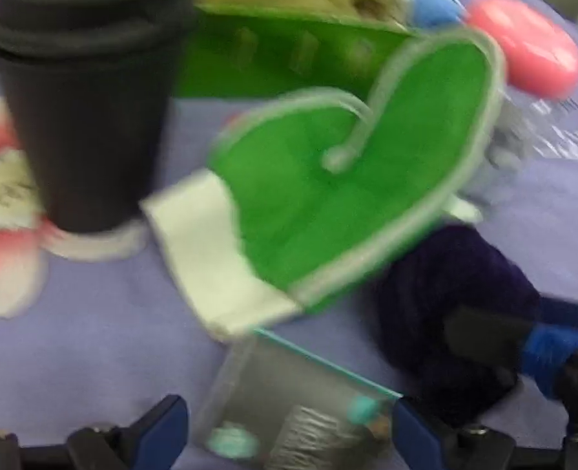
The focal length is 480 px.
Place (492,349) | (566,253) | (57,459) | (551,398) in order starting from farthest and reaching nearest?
(566,253) > (492,349) > (551,398) > (57,459)

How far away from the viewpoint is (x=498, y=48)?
0.591 ft

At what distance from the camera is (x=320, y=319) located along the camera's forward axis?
21.6 centimetres

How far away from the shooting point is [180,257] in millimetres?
202

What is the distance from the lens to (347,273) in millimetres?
189

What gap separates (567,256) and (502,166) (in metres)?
0.096

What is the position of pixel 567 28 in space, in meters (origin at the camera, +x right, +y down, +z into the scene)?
(0.383, -0.300, 0.549)

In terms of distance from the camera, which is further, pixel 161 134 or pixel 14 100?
pixel 161 134

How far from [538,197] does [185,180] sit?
243mm

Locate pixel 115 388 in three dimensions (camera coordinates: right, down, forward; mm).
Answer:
(-69, 59, 175)

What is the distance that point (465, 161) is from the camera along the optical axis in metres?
0.176

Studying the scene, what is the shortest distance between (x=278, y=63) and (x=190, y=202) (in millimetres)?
131

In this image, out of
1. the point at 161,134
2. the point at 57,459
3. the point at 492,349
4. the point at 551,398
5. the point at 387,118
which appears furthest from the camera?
the point at 387,118

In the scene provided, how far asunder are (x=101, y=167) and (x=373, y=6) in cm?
21.3

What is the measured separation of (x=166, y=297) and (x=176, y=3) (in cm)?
12.3

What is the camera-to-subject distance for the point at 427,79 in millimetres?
211

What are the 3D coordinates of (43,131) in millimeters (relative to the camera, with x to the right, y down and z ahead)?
(-93, -41, 164)

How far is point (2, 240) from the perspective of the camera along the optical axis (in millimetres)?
203

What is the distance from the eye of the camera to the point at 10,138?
0.244 meters

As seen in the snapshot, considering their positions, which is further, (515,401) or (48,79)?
(515,401)

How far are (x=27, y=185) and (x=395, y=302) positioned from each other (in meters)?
0.194

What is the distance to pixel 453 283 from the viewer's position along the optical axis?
0.192 metres

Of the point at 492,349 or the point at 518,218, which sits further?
the point at 518,218
